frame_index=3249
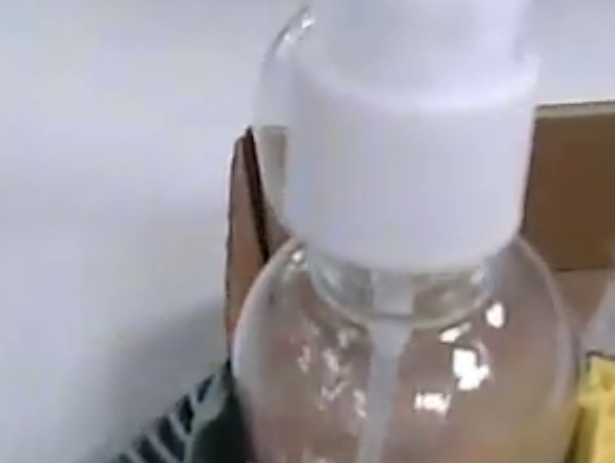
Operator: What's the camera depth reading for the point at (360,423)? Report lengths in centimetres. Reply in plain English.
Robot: The distance between the lens and the point at (360,423) is 11.6 centimetres.
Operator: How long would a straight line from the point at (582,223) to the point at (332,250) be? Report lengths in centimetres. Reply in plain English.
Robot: As the crow flies, the point at (582,223) to the point at (332,250) is 14.0 centimetres.
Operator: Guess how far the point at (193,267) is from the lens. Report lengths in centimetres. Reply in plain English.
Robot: Along the camera's viewing axis, the point at (193,267) is 24.3 centimetres out.
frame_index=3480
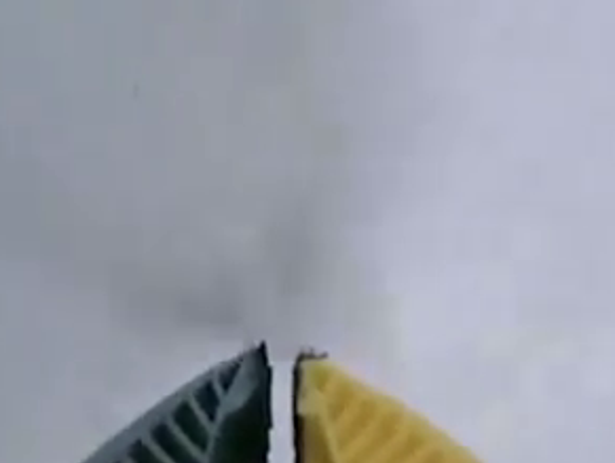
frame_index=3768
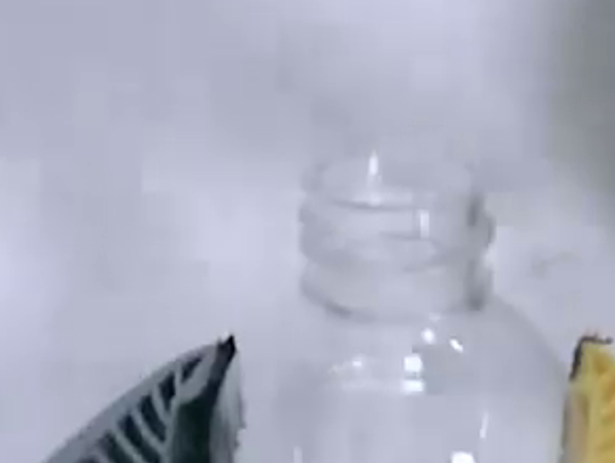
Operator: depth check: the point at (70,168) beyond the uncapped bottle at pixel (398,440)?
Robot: yes
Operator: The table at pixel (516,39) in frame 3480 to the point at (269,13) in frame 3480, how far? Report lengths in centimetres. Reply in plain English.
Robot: The real-world distance between the table at pixel (516,39) in frame 3480 and the point at (269,13) in frame 3480 is approximately 3.4 centimetres.
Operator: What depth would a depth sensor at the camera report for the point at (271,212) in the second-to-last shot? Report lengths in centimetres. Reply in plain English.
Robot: The point at (271,212) in the second-to-last shot is at a depth of 13.6 centimetres.
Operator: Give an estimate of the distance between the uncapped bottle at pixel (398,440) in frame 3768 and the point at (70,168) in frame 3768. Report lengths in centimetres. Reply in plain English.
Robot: The vector from the uncapped bottle at pixel (398,440) in frame 3768 to the point at (70,168) in frame 3768 has a length of 7.0 centimetres.
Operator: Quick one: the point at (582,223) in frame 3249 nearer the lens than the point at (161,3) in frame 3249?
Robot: yes
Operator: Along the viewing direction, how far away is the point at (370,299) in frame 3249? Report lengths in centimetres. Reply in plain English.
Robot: The camera's distance to the point at (370,299) in frame 3249 comes out to 11.1 centimetres.
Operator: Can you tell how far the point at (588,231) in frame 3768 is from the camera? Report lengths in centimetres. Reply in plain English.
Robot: The photo places the point at (588,231) in frame 3768 at a depth of 15.3 centimetres.
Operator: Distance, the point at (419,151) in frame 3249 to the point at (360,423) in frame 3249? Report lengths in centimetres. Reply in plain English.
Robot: Going straight from the point at (419,151) in frame 3249 to the point at (360,423) in frame 3249 covers 3.8 centimetres.
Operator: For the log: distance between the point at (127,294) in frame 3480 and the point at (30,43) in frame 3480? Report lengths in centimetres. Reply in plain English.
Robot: Taking depth into account, the point at (127,294) in frame 3480 and the point at (30,43) in frame 3480 are 3.7 centimetres apart.
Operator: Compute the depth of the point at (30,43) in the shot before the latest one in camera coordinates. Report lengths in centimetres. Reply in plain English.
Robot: From where the picture was taken, the point at (30,43) in the shot before the latest one is about 13.1 centimetres away.
